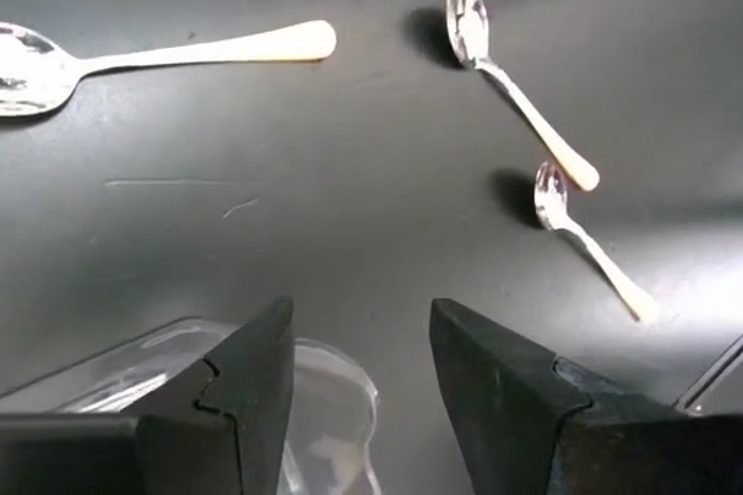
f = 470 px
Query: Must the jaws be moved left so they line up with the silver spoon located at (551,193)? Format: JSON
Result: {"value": false}
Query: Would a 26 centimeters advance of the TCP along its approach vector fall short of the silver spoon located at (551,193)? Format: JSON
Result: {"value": false}
